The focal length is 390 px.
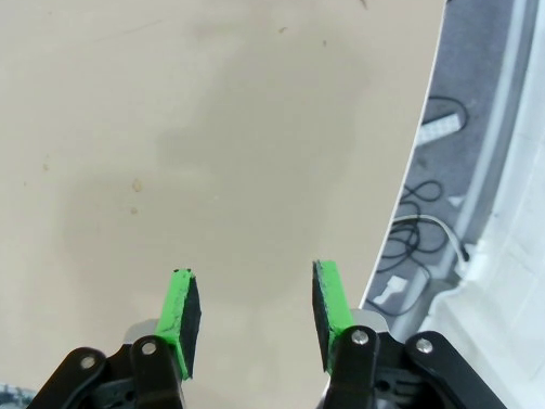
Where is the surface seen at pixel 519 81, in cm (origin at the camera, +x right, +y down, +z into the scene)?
(93.0, -45.0, 121.4)

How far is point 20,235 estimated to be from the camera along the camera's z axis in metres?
0.30

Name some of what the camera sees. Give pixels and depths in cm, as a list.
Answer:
- counter (120, 94): 26.7 cm

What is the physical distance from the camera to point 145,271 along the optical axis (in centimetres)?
33.2

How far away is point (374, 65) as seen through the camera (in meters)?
0.29

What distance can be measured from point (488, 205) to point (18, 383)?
1551 millimetres

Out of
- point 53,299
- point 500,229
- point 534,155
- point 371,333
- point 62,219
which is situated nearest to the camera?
point 371,333

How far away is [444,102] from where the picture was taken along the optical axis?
4.021 ft

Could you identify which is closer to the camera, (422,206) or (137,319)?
(137,319)

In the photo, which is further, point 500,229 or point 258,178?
point 500,229

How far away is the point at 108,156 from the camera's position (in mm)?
285

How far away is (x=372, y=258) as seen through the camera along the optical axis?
36.9 centimetres

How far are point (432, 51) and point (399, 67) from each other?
3.5 centimetres

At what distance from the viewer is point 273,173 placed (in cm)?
31.4

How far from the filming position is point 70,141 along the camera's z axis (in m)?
0.27

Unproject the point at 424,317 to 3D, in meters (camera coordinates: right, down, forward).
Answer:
(0.683, 0.503, 1.622)

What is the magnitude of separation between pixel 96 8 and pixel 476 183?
1.45 meters

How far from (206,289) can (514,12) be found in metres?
1.45
